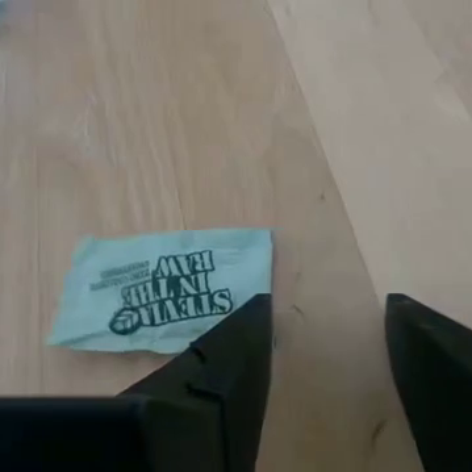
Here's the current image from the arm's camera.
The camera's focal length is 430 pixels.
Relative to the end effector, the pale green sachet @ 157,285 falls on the left.
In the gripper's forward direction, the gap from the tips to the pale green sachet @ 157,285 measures 8 mm.
